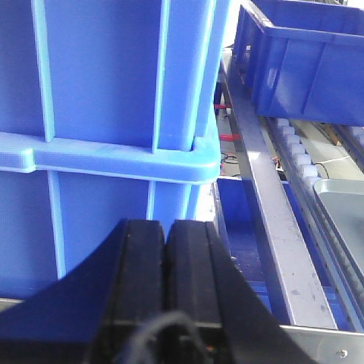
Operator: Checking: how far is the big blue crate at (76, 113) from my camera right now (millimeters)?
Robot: 237 mm.
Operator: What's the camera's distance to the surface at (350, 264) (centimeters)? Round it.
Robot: 40 cm.
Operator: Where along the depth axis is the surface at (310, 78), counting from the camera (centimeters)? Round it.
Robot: 67 cm.
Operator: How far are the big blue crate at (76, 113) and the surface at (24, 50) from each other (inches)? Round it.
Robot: 2 in.
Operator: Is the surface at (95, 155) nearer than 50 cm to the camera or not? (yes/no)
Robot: Yes.
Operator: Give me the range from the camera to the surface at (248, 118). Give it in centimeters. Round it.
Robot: 71 cm.
